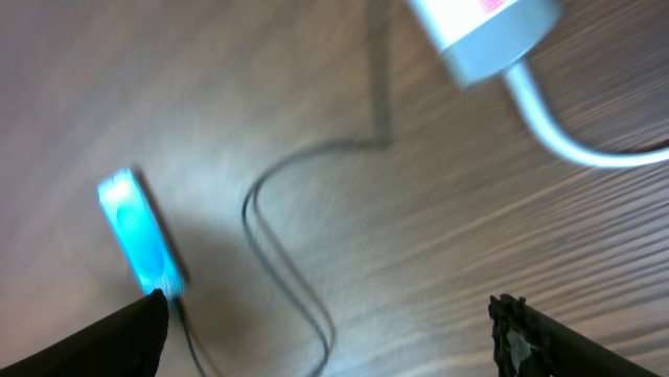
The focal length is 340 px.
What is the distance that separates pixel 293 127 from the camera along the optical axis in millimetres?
305

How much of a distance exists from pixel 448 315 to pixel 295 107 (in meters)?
0.226

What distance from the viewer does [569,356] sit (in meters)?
0.066

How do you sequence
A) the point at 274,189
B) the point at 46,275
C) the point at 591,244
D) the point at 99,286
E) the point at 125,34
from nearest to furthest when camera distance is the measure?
the point at 591,244 < the point at 274,189 < the point at 125,34 < the point at 99,286 < the point at 46,275

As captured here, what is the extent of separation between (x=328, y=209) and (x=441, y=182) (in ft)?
0.332

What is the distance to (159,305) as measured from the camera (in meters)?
0.091

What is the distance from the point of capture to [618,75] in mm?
221

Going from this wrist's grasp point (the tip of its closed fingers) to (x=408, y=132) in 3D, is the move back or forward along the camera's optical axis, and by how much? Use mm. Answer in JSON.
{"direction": "forward", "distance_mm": 178}

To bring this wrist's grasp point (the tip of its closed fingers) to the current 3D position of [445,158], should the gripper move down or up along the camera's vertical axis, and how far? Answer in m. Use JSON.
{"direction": "up", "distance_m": 0.058}

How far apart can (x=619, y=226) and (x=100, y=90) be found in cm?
49.8

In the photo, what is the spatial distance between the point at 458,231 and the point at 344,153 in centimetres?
11.5

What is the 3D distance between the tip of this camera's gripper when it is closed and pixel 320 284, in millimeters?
241

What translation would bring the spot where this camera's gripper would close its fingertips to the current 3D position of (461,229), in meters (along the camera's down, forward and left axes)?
(0.000, 0.180, -0.106)

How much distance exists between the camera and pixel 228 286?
36.7 centimetres

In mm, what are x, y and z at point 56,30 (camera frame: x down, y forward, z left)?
(-176, 377, 308)

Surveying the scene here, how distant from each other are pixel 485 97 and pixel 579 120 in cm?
6.4

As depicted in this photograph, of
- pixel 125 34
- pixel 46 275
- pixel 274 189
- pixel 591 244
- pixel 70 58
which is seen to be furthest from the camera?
pixel 46 275

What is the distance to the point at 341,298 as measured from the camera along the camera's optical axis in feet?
1.061

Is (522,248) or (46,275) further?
(46,275)

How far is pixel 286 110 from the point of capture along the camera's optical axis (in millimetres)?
304

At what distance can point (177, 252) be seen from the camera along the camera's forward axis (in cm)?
38.2

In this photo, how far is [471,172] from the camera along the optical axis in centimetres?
26.3

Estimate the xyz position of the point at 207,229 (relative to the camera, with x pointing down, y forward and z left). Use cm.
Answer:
(4.5, 36.1, 13.2)

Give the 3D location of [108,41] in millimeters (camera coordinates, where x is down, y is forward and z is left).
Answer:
(-155, 356, 237)

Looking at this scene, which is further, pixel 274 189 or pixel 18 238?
pixel 18 238

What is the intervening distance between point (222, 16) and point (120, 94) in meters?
0.152

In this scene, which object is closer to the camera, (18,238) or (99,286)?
(99,286)
